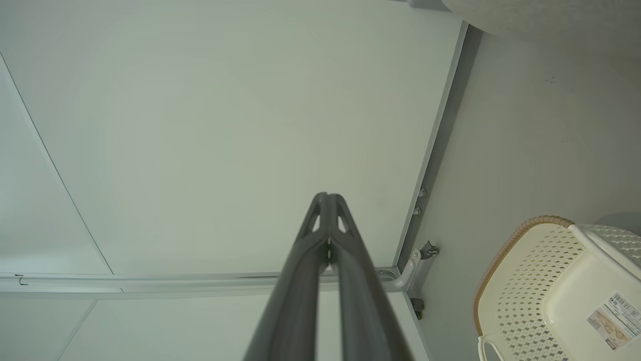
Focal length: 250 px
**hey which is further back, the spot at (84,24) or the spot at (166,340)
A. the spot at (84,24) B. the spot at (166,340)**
B. the spot at (166,340)

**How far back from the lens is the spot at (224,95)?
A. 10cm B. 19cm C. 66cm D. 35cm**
C. 66cm

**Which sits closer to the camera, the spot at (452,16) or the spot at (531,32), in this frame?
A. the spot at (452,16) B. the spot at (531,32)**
B. the spot at (531,32)

